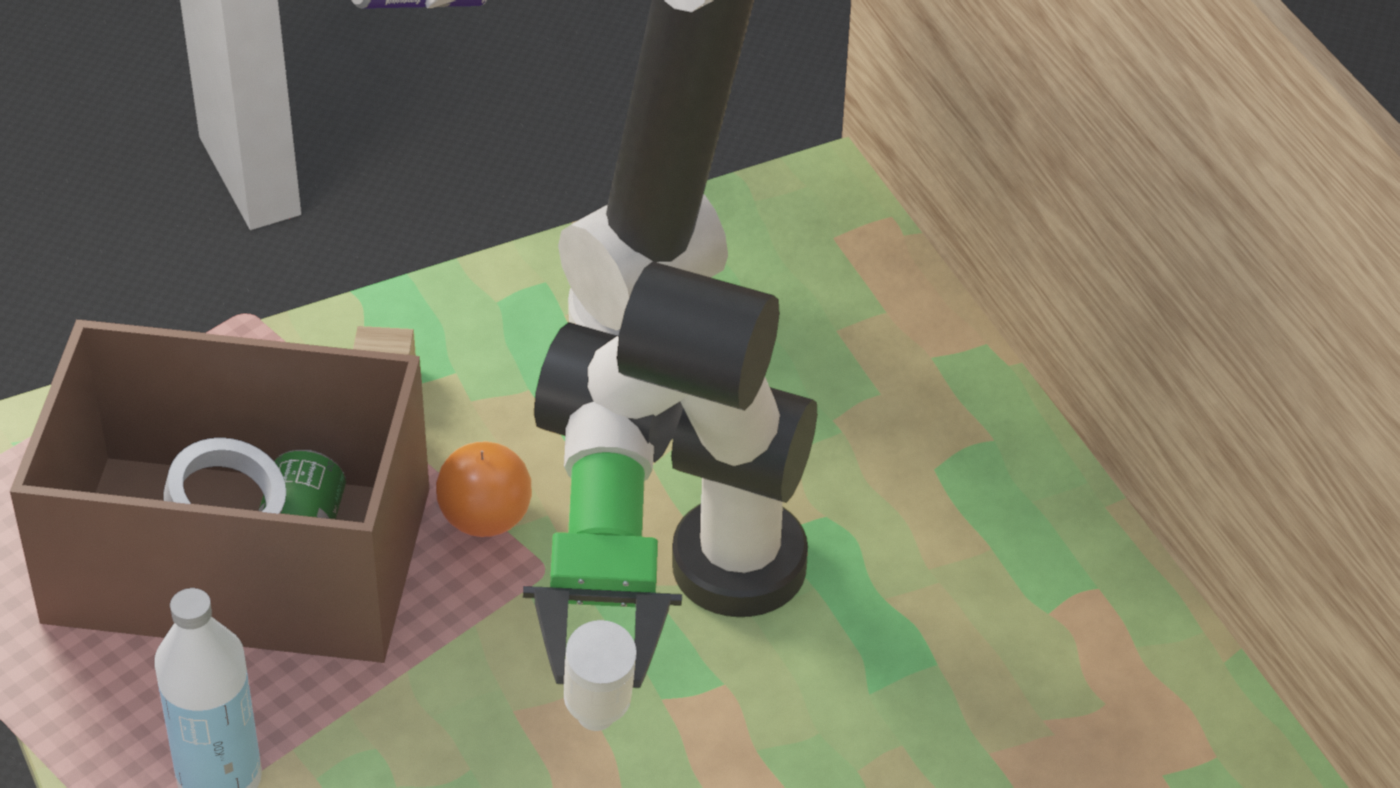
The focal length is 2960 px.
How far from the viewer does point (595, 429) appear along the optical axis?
230.2 cm

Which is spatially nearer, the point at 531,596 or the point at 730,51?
the point at 531,596

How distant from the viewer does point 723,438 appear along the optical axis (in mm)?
2358

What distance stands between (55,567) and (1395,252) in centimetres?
112.2

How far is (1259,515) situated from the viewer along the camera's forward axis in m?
2.434

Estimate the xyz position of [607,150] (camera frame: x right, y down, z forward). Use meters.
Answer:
(-0.135, -0.356, 4.326)

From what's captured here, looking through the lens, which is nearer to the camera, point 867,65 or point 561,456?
point 561,456

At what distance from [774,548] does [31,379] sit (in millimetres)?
1745

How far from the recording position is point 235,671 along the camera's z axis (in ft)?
7.559

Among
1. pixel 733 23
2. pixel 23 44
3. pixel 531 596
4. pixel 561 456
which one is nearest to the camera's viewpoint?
pixel 531 596

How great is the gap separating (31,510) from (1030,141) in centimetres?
91.6

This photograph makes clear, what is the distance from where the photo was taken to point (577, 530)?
7.449 feet

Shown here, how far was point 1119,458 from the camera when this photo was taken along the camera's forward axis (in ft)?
8.667

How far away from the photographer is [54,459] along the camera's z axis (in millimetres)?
2498

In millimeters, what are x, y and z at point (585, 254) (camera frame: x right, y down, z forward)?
(-104, -127, 2694)

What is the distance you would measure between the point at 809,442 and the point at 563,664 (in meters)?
0.363

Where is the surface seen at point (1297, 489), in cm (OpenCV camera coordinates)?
(47.7, 7.6, 236.2)

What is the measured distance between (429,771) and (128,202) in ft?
6.505

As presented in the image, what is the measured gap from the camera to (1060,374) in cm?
270.0

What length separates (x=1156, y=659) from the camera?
8.290 ft

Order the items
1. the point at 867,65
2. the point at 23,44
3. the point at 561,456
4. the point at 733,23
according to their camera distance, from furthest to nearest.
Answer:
the point at 23,44
the point at 867,65
the point at 561,456
the point at 733,23

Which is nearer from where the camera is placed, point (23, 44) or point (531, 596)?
point (531, 596)

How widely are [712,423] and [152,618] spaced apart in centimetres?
53.5
